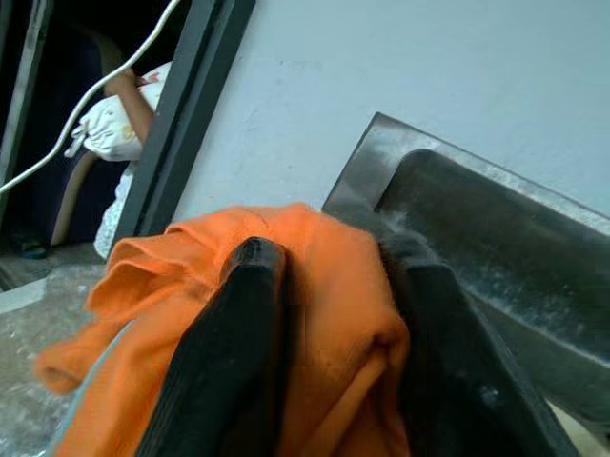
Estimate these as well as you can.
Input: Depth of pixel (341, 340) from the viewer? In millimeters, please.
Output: 65 millimeters
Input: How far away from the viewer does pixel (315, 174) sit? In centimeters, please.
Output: 65.6 centimeters
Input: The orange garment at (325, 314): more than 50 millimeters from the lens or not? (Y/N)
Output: Y
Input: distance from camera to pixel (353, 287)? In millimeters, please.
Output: 74 millimeters
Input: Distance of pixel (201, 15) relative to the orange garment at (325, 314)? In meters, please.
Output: 0.700 meters
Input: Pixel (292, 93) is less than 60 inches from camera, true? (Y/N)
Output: Y
